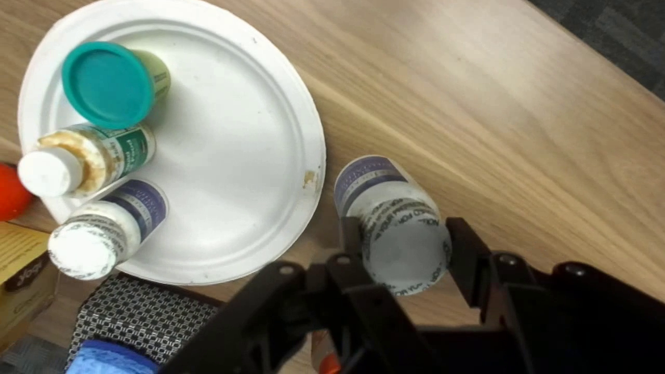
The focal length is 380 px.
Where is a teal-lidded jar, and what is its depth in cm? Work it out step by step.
Pixel: (116, 77)
Edge pixels: (103, 126), (123, 46)
Size in the image = √((123 − 103)² + (126 − 46)²) = 82 px
True size ≈ 5.1 cm
Depth = focal length × true size / size in the image = 380 × 5.1 / 82 = 23.6 cm
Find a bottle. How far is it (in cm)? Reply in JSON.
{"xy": [84, 156], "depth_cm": 21.8}
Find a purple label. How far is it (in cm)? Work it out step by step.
Pixel: (137, 196)
Edge pixels: (121, 185), (158, 224)
Size in the image = √((158 − 121)² + (224 − 185)²) = 54 px
True size ≈ 3.8 cm
Depth = focal length × true size / size in the image = 380 × 3.8 / 54 = 26.7 cm
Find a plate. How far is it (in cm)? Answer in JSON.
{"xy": [236, 167], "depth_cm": 30.4}
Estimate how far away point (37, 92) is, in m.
0.263
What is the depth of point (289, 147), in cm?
29.4
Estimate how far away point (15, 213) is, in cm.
28.3
